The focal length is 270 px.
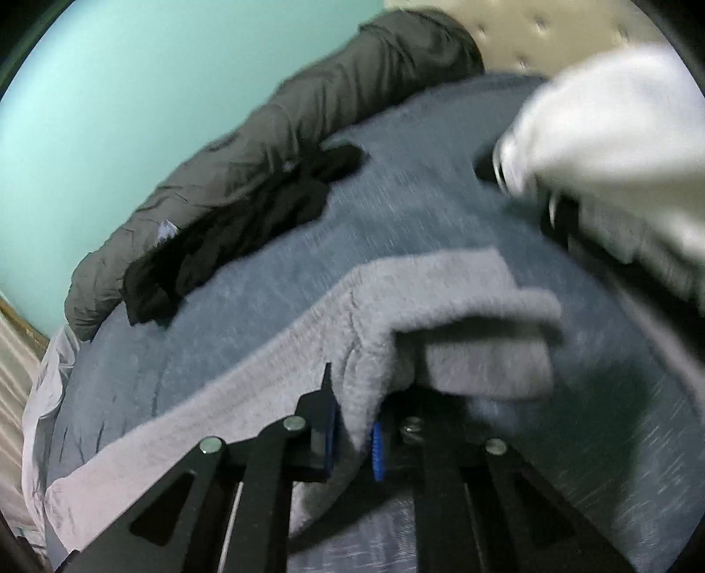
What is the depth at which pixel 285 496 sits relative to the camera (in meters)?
0.055

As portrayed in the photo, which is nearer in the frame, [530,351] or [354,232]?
[530,351]

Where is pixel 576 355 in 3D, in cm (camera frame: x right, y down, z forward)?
(12.9, 3.0, 11.4)

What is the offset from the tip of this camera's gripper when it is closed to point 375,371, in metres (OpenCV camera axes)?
(0.007, -0.014, -0.040)

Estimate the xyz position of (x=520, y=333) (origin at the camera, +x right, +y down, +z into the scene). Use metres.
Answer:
(0.081, 0.015, 0.113)

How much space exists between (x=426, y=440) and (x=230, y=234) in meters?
0.411

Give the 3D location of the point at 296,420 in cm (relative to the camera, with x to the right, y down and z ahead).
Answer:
(-1.8, 3.7, 7.9)

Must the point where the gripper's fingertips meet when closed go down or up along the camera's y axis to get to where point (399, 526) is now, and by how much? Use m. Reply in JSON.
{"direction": "down", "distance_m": 0.083}

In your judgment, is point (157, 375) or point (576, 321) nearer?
point (576, 321)

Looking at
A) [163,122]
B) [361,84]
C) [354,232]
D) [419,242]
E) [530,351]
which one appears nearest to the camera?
[530,351]

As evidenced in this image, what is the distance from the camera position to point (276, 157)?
57.5cm

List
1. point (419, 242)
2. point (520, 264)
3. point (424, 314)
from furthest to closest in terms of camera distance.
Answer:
point (419, 242), point (520, 264), point (424, 314)

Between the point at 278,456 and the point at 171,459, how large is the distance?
0.217m

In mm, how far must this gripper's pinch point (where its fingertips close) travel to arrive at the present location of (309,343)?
76

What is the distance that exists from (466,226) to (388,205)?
0.106m

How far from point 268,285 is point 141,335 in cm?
36.1

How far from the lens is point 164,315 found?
37.7 centimetres

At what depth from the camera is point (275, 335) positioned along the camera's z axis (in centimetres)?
24.6

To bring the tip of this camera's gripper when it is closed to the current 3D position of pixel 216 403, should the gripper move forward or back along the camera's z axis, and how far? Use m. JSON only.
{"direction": "forward", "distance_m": 0.068}

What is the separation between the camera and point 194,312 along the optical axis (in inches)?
14.31

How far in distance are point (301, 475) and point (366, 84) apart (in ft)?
2.339

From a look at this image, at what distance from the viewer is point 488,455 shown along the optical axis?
2.43 inches

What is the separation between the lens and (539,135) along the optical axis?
107 mm

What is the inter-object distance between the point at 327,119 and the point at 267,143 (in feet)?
0.505

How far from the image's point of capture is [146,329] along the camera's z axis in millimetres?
433

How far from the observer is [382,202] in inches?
12.04
